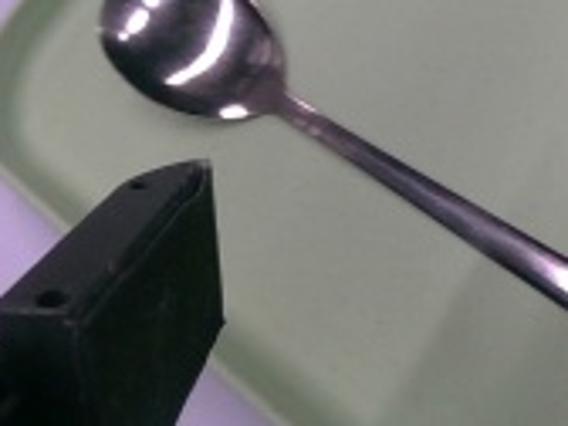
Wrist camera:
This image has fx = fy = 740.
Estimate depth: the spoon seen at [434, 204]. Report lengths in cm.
It's about 15 cm away.
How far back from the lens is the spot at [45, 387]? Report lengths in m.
It's 0.07 m away.
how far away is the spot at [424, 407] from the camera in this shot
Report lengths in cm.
14 cm or so.
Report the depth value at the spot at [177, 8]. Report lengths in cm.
The depth is 19 cm.
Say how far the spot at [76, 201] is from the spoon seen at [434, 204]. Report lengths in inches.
Roughly 4 in.
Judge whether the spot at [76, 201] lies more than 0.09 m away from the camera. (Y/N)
Y
